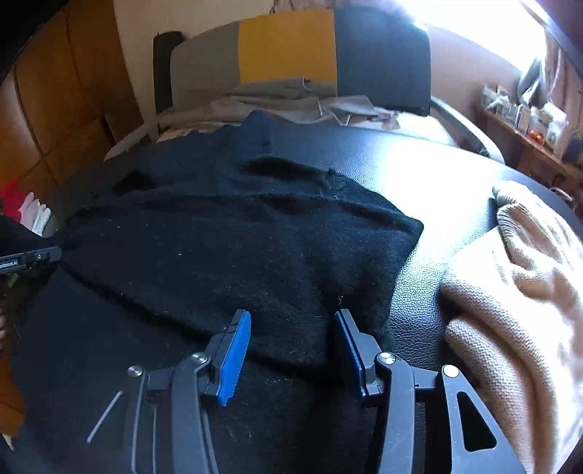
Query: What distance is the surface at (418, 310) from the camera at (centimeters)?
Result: 13.2 cm
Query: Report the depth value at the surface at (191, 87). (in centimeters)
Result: 76.1 cm
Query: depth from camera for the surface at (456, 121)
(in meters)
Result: 0.486 m
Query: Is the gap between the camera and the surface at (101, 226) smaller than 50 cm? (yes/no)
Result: yes
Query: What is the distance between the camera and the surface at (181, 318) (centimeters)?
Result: 13.6 cm
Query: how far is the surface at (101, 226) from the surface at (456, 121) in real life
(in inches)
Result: 36.6 in
